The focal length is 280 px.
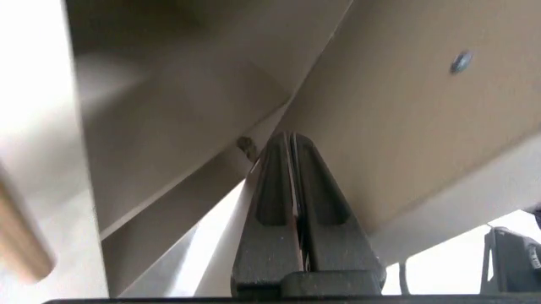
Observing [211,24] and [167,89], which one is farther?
[211,24]

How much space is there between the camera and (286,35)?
0.46m

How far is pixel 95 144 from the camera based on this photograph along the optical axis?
300mm

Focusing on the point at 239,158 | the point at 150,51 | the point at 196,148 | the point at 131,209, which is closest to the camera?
the point at 131,209

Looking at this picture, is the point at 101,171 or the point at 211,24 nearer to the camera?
the point at 101,171

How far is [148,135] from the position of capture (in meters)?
0.34

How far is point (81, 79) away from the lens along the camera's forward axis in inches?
13.90

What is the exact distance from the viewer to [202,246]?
70.0cm

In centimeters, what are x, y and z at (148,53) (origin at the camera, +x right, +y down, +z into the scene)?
(-19.8, -16.6, 44.0)

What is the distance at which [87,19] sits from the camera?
438 mm

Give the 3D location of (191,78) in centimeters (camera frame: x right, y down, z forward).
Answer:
(-12.8, -12.4, 44.0)

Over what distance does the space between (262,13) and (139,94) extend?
0.24 metres

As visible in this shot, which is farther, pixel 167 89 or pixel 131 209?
pixel 167 89

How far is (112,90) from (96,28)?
15.4 cm

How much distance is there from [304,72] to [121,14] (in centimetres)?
34.2

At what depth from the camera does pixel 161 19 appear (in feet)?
1.70

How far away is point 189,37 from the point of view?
1.684 ft

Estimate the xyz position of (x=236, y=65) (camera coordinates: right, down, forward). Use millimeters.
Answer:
(-64, -169, 508)

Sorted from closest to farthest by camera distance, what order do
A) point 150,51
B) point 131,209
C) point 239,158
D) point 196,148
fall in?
point 131,209 < point 196,148 < point 150,51 < point 239,158

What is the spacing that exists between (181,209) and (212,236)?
0.15m

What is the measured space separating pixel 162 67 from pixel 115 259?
35.4 centimetres

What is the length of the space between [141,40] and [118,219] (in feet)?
1.08

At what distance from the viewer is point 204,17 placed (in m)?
0.53
